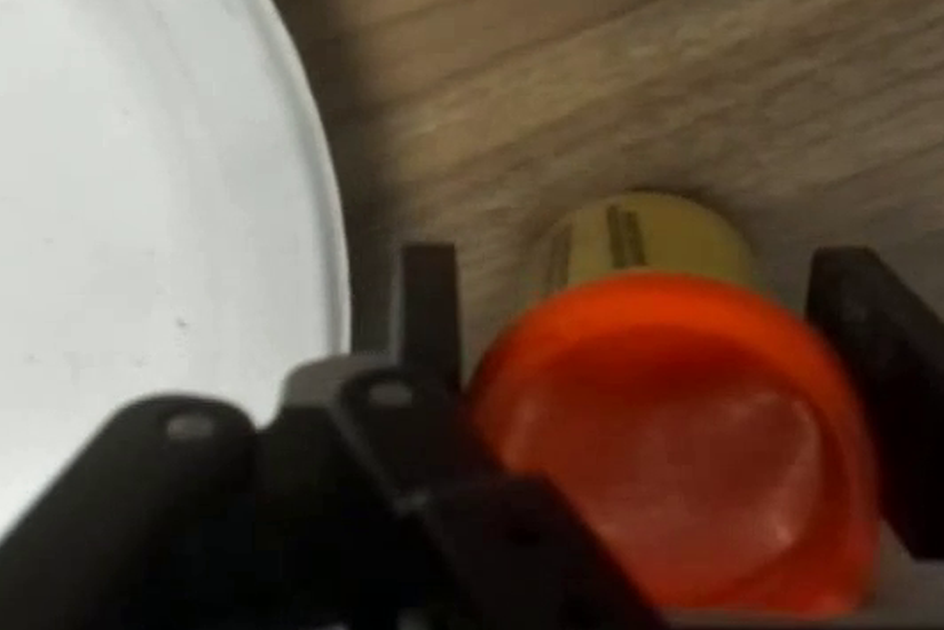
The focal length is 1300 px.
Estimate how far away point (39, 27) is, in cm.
20.6
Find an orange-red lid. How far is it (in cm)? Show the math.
Position in the image: (682, 441)
Edge pixels: (556, 289), (872, 579)
Size in the image = √((872 − 556)² + (579 − 289)²) = 429 px
Real size ≈ 4.6 cm
Depth = focal length × real size ÷ size in the image = 1300 × 4.6 ÷ 429 = 13.9 cm
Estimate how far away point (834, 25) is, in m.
0.192
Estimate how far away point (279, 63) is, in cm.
18.6
